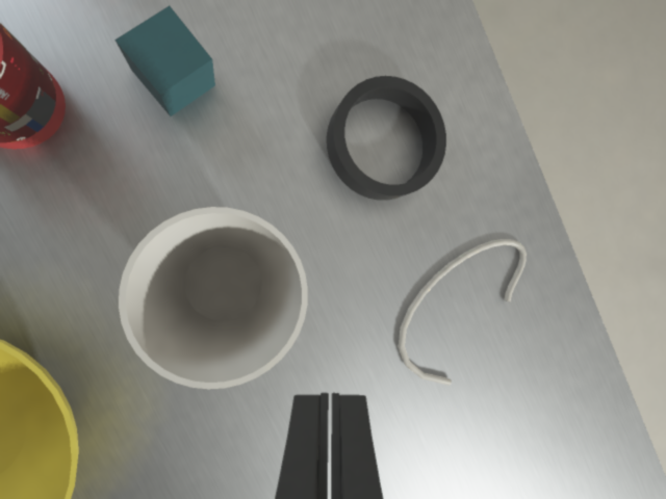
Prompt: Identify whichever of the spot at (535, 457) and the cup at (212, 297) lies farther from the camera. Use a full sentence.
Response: Comparing how far the spot at (535, 457) and the cup at (212, 297) are from the camera, the farther is the spot at (535, 457).

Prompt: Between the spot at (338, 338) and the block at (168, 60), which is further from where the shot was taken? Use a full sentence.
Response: Between the block at (168, 60) and the spot at (338, 338), the object deeper in the scene is the spot at (338, 338).

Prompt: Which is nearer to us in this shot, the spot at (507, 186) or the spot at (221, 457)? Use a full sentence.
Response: Checking the spot at (507, 186) against the spot at (221, 457), the one with less depth is the spot at (221, 457).

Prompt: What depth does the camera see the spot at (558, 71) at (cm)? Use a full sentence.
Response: Along the camera's viewing axis, the spot at (558, 71) is 135.3cm out.

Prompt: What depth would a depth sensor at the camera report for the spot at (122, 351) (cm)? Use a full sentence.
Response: The range from the camera to the spot at (122, 351) is 28.0cm.

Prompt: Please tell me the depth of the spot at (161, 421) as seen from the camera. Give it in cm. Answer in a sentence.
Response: The distance from the camera to the spot at (161, 421) comes out to 28.6cm.

